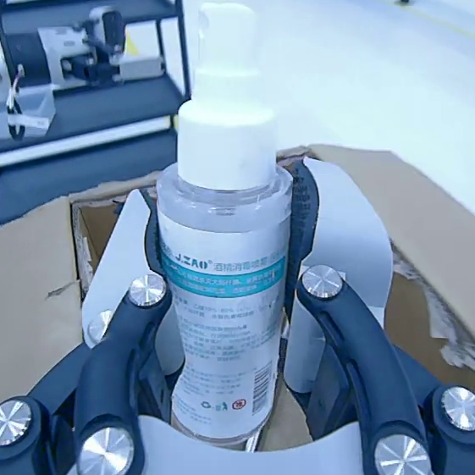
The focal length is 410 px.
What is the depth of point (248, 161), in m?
0.099
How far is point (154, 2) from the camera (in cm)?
131.3
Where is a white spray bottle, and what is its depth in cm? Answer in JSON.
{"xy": [226, 196], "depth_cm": 10.1}
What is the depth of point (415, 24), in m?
3.181
